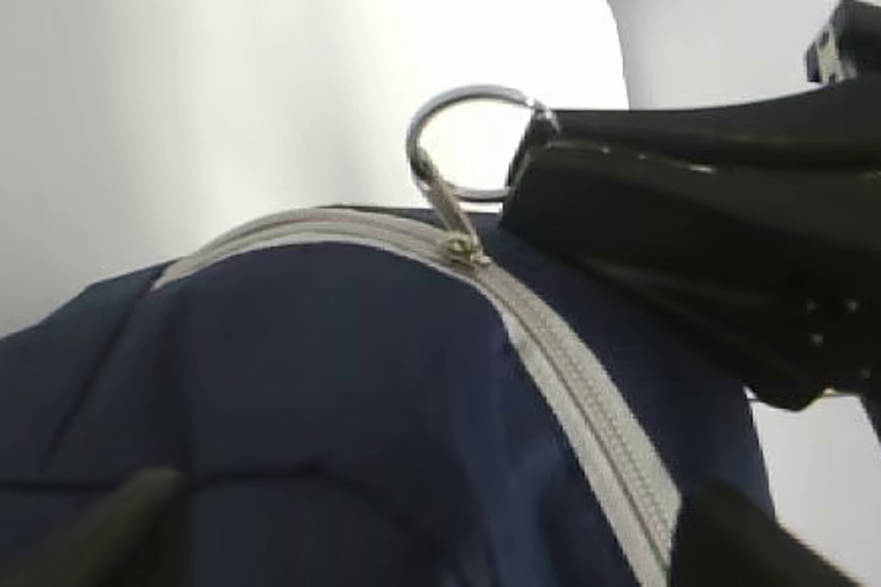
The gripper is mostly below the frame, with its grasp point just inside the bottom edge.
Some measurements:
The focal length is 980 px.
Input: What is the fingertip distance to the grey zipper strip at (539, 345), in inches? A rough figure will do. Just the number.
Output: 2
